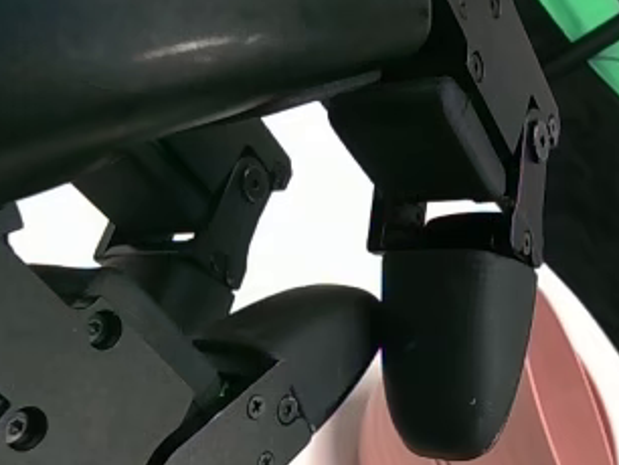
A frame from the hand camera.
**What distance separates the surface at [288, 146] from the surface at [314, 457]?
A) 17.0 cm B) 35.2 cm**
A

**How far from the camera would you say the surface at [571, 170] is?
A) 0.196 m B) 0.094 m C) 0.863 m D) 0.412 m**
C

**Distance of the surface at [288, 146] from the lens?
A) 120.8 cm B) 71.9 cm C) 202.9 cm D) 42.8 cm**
D

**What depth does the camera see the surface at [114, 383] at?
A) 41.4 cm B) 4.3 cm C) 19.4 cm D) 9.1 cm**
D

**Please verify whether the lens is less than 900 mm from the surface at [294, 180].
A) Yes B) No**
A

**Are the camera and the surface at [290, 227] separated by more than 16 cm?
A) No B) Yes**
B

